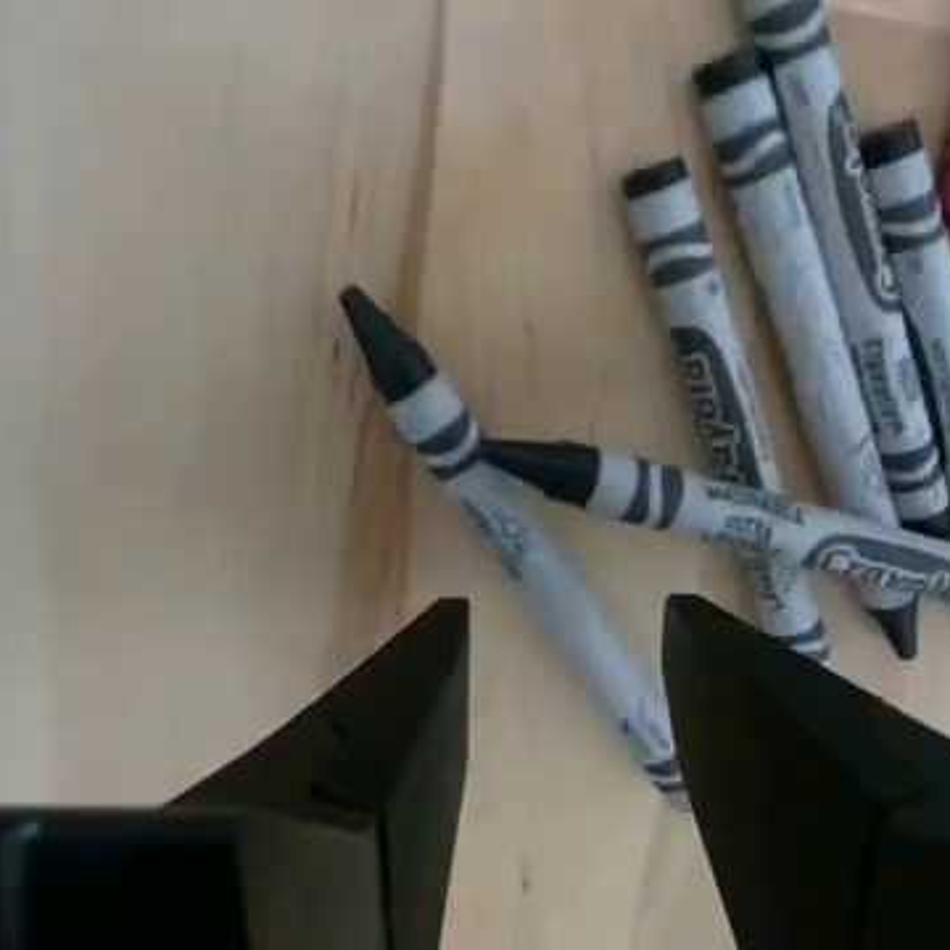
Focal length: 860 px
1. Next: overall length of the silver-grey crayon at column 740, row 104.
2.5 inches
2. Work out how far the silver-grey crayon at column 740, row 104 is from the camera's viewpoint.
4.0 inches
